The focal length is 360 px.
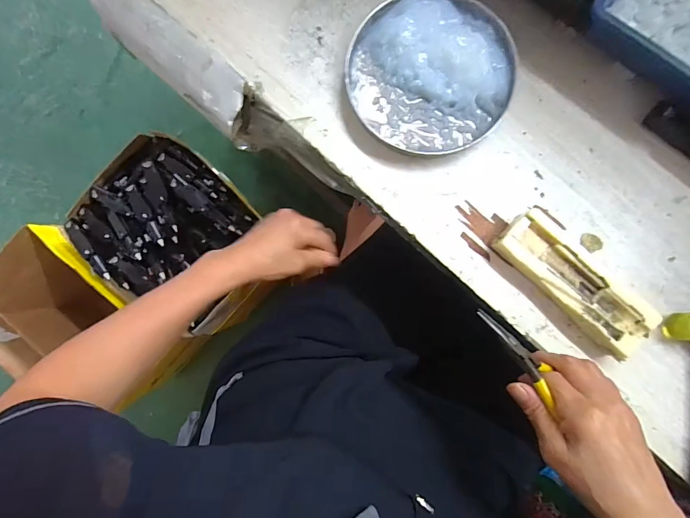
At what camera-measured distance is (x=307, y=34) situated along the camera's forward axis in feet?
1.140

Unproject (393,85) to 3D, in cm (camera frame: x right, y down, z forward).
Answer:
(4.3, -15.9, 34.4)

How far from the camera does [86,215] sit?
0.599m

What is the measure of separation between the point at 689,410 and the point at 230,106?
1.592ft

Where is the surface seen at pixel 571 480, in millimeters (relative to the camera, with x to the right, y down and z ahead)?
(153, 152, 254)

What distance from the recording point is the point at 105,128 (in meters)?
0.999

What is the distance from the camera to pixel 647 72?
0.330m

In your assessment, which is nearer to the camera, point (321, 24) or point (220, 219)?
point (321, 24)

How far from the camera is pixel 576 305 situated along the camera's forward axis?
1.028 feet

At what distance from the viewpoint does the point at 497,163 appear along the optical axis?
34.4 centimetres

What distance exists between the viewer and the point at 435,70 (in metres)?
0.332

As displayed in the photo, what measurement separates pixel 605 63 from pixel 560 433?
0.315 meters

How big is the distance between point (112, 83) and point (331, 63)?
3.147 ft

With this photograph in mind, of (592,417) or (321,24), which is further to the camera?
(321,24)

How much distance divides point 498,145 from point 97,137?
1090 millimetres

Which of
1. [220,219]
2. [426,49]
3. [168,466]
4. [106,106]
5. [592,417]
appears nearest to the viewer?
[168,466]

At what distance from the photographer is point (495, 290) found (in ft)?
1.095

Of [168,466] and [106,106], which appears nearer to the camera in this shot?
[168,466]

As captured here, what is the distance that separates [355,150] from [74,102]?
1074 mm

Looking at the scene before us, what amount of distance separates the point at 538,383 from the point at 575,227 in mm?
147

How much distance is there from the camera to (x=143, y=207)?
581 mm

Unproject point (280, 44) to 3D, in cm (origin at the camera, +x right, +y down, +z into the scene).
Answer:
(-6.2, -20.2, 34.8)

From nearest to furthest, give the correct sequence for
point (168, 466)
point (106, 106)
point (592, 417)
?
point (168, 466) < point (592, 417) < point (106, 106)
